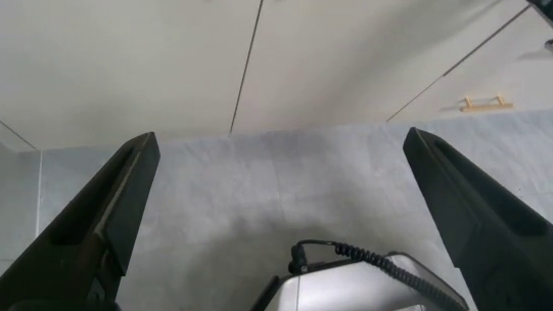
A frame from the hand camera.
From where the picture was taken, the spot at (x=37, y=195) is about 25.7 inches away.
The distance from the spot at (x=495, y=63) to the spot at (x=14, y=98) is 31.1 inches.
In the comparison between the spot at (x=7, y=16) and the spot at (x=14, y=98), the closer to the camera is the spot at (x=7, y=16).
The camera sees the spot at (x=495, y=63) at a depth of 24.6 inches.
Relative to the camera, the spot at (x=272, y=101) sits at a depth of 23.1 inches.
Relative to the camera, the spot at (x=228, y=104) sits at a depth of 22.1 inches.
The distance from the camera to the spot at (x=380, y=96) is 26.0 inches.
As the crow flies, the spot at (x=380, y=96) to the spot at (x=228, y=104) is 12.0 inches.
